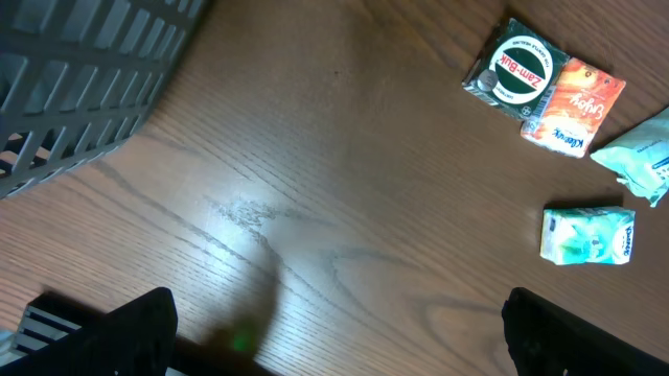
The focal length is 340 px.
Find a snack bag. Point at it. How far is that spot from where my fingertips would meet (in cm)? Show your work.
Where the fingertips would meet: at (333, 308), depth ≈ 9.5 cm
Snack bag: at (560, 126), depth ≈ 29.4 cm
Ahead = object depth − fingertip depth = 29.4 − 9.5 = 19.9 cm
Right of the fingertips ≈ 19.7 cm
Down from the fingertips ≈ -8.8 cm
Total distance = √(ahead² + right² + down²) = √(19.9² + 19.7² + (-8.8)²) = 29.4 cm
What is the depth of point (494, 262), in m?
0.353
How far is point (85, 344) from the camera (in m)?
0.068
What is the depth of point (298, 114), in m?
0.312
